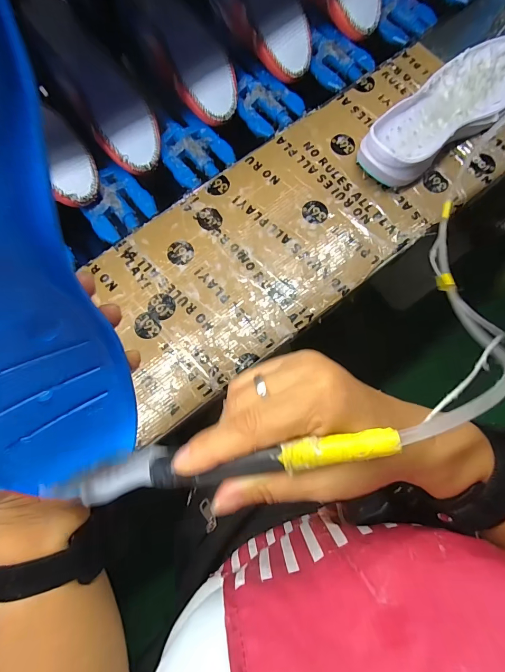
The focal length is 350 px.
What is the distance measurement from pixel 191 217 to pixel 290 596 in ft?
1.370

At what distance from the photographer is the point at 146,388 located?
0.416 m

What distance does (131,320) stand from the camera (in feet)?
1.421

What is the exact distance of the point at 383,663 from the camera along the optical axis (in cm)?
15.2

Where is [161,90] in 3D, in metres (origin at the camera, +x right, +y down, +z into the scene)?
(-0.139, -0.377, 0.539)

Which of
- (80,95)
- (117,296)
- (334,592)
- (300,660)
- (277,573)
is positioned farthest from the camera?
(80,95)

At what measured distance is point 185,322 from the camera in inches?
17.09

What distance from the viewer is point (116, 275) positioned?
0.449 m

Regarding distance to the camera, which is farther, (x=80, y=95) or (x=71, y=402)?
(x=80, y=95)

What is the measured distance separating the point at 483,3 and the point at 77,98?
639mm

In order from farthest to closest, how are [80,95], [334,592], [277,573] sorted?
[80,95] → [277,573] → [334,592]

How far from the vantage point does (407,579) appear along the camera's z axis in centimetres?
17.7

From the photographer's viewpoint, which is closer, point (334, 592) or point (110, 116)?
point (334, 592)

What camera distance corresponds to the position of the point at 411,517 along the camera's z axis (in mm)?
224

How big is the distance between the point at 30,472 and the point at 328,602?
182 mm

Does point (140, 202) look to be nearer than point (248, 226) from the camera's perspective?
No

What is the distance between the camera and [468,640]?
0.152m

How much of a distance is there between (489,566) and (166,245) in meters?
0.431

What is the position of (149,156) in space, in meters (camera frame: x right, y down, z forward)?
(-0.152, -0.265, 0.518)

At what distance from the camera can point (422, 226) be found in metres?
0.457

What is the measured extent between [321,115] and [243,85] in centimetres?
15.1

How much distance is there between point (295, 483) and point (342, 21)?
2.356 ft

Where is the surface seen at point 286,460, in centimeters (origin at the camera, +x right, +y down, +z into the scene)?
(1.5, 5.5, 15.5)
